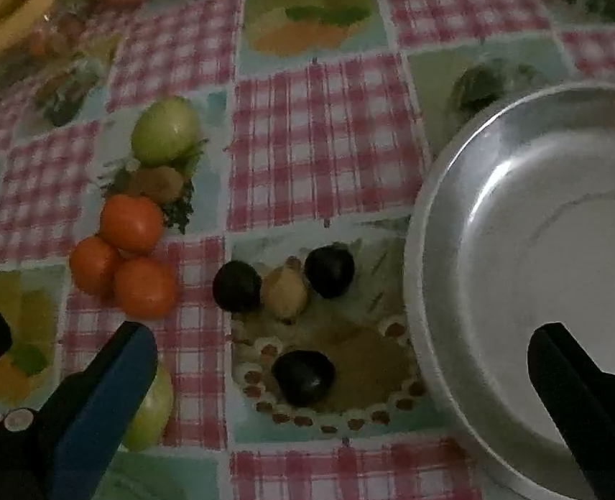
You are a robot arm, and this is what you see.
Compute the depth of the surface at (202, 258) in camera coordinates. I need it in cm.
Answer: Approximately 25.9 cm.
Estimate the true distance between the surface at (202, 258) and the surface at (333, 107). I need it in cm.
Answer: Approximately 12.8 cm.
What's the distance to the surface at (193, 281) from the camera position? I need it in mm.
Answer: It's about 255 mm away.
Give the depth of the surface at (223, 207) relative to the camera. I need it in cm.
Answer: The depth is 26.9 cm.
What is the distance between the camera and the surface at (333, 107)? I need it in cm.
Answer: The camera is 27.8 cm from the surface at (333, 107).
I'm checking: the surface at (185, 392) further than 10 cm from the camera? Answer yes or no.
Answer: yes
